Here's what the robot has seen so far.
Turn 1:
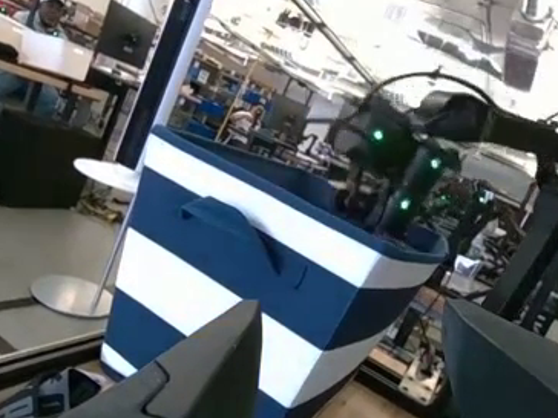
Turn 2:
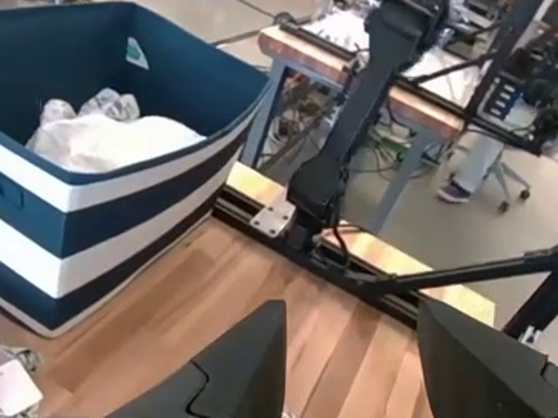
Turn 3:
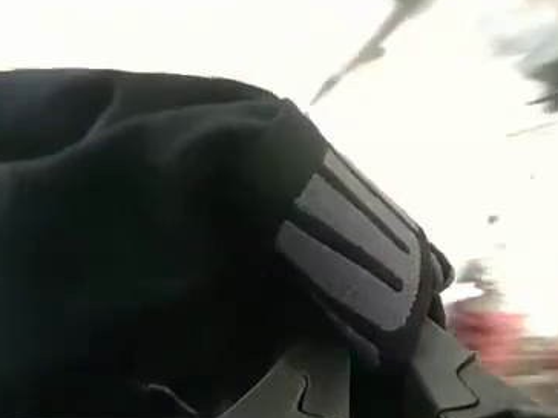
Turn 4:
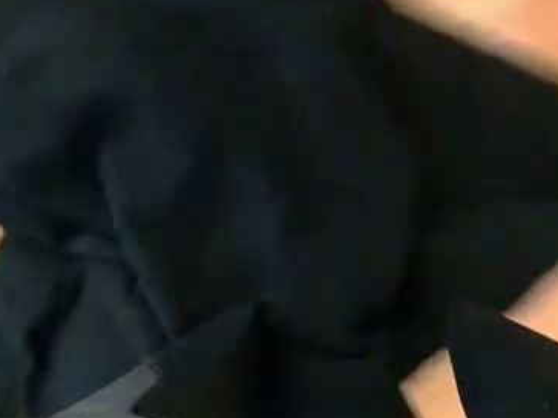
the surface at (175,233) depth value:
13.3 cm
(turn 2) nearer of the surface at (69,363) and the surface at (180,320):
The surface at (69,363)
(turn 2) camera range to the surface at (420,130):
181.8 cm
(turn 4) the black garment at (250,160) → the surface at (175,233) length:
2.8 cm
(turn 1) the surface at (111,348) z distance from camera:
52.9 cm
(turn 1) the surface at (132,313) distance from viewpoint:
51.2 cm
